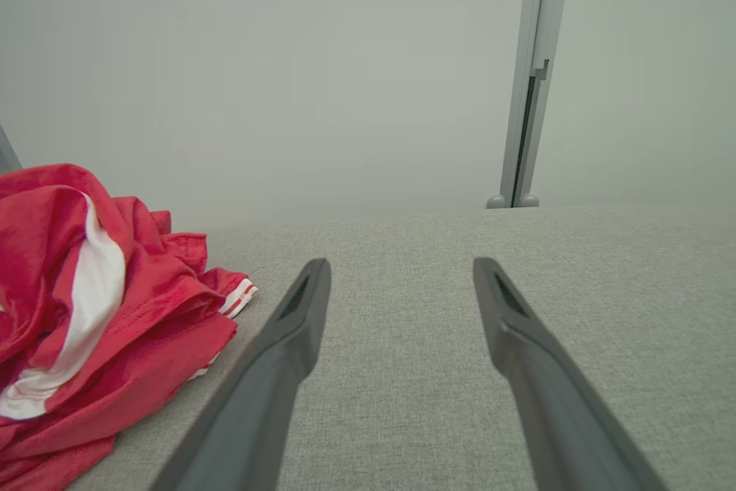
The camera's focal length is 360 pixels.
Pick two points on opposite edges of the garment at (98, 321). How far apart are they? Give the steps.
True span ≈ 16.4 cm
Edge pixels: (98, 182), (98, 459)
Span in the image = 459 - 182 = 277 px
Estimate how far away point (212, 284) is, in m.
0.280
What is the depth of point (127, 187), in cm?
72.1
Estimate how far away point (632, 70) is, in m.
0.653
